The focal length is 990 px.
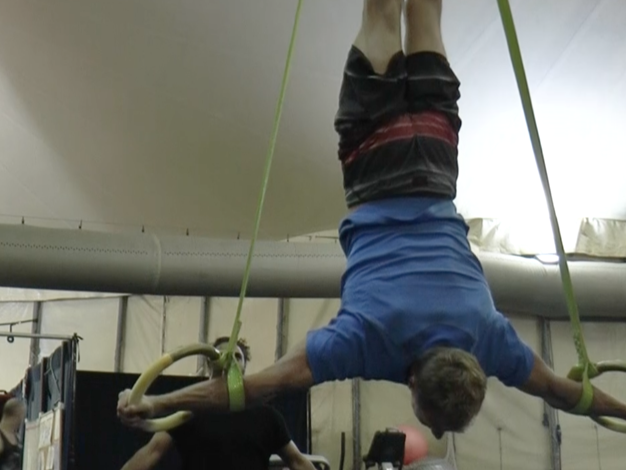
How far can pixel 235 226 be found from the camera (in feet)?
30.7

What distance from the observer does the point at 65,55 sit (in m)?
7.14

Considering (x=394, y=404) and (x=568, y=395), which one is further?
(x=394, y=404)

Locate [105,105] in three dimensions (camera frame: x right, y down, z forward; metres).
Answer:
(-1.61, -1.00, 7.65)

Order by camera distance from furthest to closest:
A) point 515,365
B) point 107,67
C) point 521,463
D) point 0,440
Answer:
point 521,463 → point 107,67 → point 0,440 → point 515,365

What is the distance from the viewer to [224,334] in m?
9.46

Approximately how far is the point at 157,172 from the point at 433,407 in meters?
6.24

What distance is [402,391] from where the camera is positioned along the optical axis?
29.4 feet

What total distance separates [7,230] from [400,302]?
5.34m

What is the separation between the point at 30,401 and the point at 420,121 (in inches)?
271

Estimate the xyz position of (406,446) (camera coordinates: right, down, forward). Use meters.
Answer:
(0.76, 1.73, 8.17)

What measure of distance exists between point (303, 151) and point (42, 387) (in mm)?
2922

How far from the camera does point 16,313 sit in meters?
11.1

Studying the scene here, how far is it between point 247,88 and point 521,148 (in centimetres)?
241

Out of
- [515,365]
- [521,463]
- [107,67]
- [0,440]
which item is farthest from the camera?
[521,463]

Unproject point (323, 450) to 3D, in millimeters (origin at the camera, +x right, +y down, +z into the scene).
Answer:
(98, 1921, 8933)

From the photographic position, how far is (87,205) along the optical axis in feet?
29.5

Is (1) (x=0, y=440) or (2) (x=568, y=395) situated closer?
(2) (x=568, y=395)

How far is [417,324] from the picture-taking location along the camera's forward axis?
269cm

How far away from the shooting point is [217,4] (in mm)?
6593

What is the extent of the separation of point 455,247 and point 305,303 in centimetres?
656

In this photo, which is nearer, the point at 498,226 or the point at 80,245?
the point at 80,245

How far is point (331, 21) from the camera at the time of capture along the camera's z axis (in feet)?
22.1
